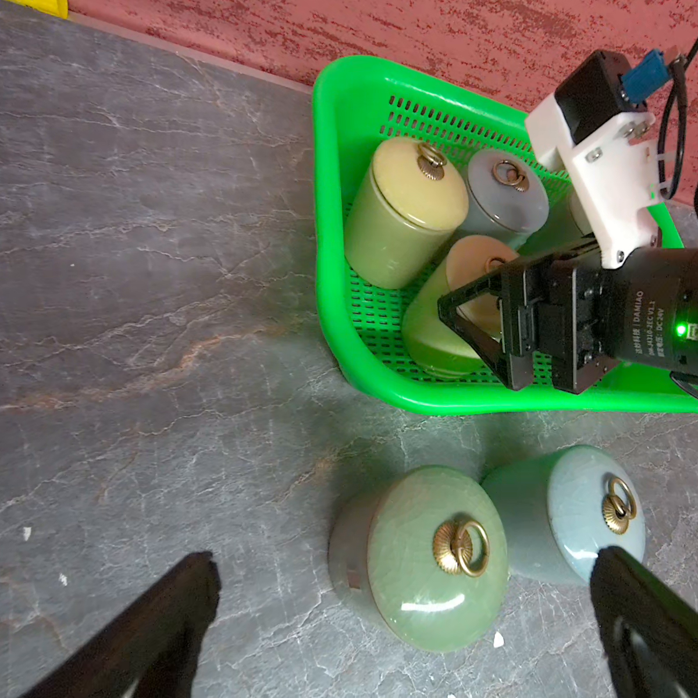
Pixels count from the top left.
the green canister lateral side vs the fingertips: Right.
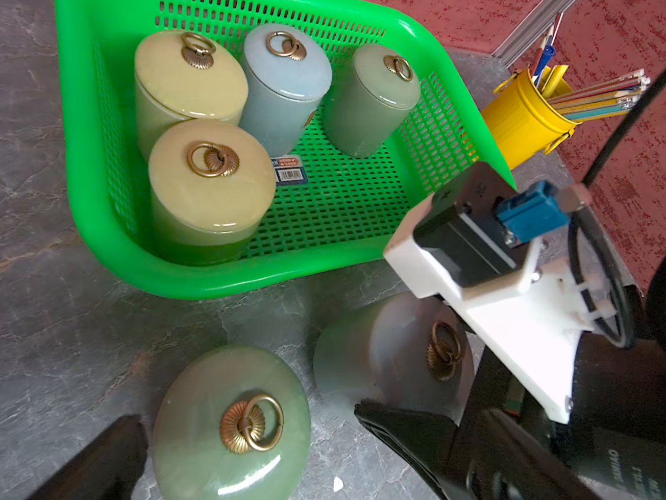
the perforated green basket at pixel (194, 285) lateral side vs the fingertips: Left.
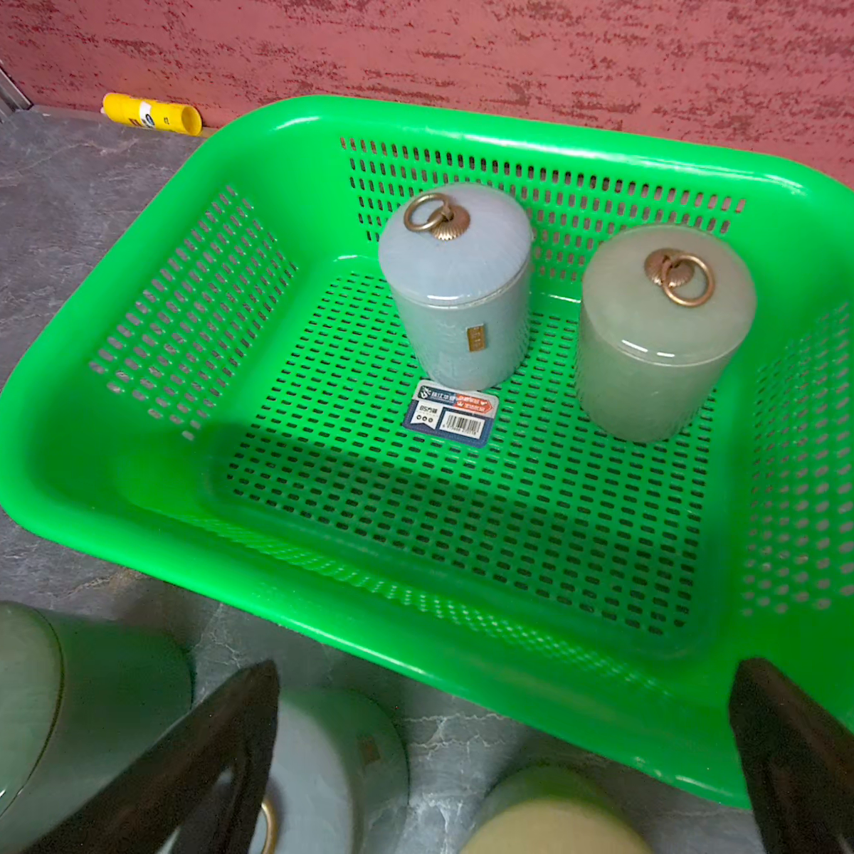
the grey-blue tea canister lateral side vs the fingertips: Left.
